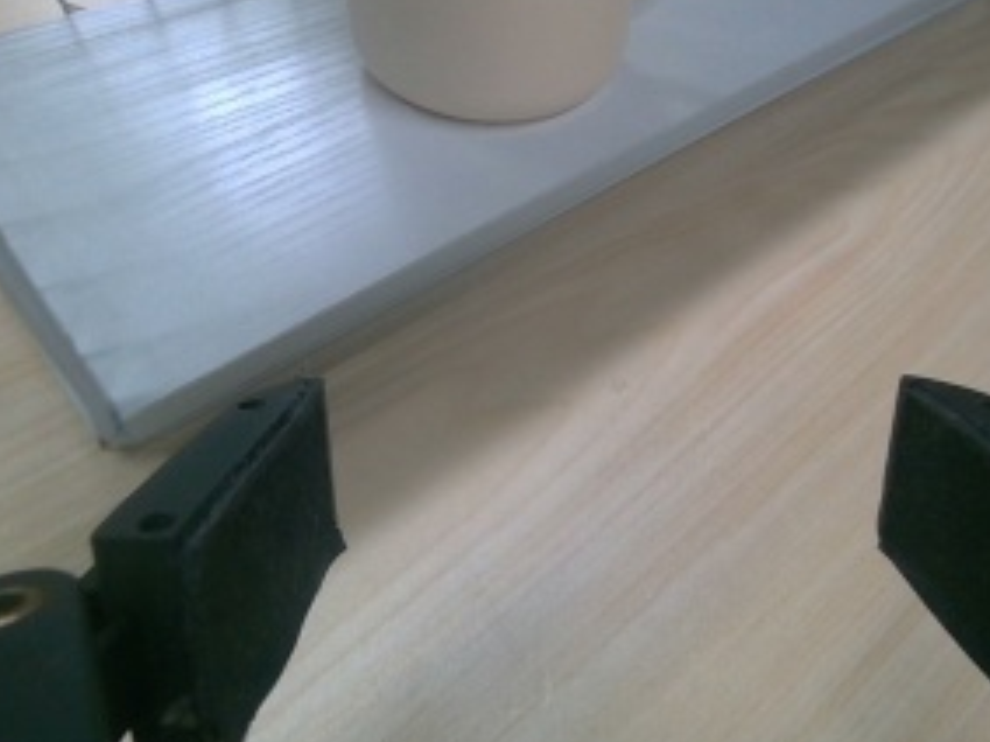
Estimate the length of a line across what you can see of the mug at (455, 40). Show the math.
Actual span ≈ 7.8 cm
Edge pixels: (355, 40), (624, 40)
Span in pixels = 624 - 355 = 269 px
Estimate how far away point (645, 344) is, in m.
0.200
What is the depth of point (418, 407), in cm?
18.1
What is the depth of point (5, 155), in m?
0.198
